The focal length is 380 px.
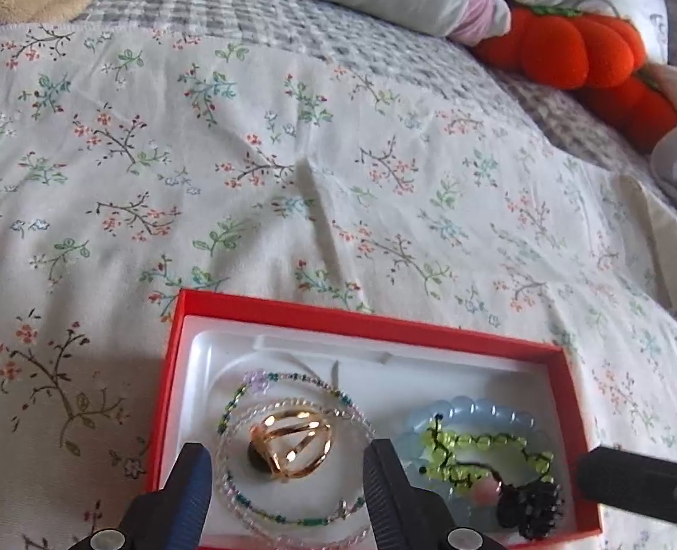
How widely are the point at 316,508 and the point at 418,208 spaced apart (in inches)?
10.52

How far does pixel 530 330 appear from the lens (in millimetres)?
291

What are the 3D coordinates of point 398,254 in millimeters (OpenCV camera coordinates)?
(39, -14, 293)

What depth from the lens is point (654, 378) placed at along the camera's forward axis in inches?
12.50

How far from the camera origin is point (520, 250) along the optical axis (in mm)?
378

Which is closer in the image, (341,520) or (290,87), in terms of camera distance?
(341,520)

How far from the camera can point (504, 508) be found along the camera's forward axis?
151 mm

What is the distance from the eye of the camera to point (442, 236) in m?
0.34

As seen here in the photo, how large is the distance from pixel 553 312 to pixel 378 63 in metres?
0.29

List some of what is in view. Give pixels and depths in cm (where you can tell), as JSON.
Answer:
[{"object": "red jewelry box", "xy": [180, 358], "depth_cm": 15.5}, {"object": "blue bead bracelet", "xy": [476, 410]}, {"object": "green bead bracelet", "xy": [482, 444]}, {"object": "gold ring", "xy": [290, 447]}]

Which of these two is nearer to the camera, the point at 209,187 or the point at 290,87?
the point at 209,187

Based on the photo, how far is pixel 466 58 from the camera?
2.149 feet

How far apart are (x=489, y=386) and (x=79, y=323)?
192 mm

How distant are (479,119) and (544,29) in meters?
0.40

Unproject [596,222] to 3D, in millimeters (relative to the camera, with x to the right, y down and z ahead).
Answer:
(293, -67, 455)

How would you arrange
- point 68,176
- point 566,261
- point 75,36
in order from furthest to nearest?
point 566,261 > point 75,36 > point 68,176

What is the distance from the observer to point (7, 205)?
0.22 metres

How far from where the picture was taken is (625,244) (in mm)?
461
